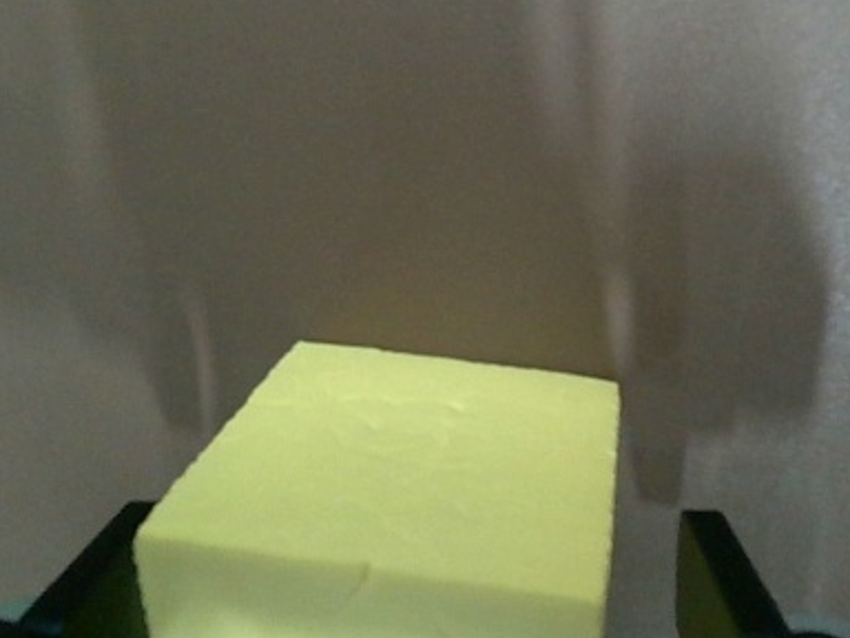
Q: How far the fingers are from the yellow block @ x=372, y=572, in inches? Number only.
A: 2.4
